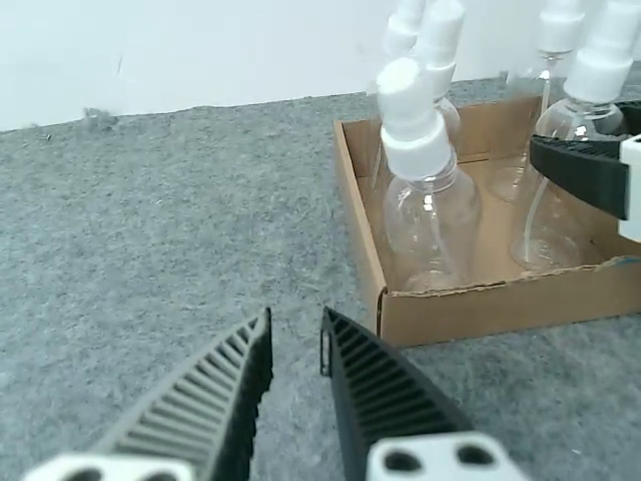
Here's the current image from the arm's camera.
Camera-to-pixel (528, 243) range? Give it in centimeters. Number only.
29.5
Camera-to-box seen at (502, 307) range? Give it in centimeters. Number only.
23.1
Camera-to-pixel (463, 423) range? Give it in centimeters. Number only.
8.6
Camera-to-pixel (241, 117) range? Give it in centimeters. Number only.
47.4
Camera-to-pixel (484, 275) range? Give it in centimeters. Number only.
29.9
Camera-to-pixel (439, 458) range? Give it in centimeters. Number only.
7.4
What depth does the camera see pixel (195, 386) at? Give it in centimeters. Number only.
9.7
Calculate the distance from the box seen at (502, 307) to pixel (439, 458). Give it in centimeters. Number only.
17.4
